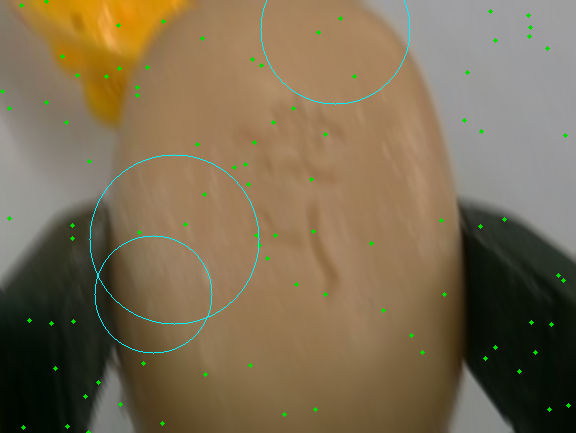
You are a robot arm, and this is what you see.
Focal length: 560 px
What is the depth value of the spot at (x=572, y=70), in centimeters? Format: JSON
{"answer_cm": 23.3}
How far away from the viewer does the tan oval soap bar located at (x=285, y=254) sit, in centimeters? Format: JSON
{"answer_cm": 8.0}
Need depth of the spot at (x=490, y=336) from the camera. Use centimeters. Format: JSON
{"answer_cm": 8.5}
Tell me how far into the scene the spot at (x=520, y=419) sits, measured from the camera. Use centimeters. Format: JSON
{"answer_cm": 7.8}
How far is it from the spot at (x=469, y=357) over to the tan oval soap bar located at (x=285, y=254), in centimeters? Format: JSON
{"answer_cm": 3.5}
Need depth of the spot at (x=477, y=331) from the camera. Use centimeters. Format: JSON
{"answer_cm": 8.8}
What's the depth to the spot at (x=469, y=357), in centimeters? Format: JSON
{"answer_cm": 9.0}
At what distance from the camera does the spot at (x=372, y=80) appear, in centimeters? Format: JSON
{"answer_cm": 9.1}
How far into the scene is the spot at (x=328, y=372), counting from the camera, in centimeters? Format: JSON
{"answer_cm": 7.7}
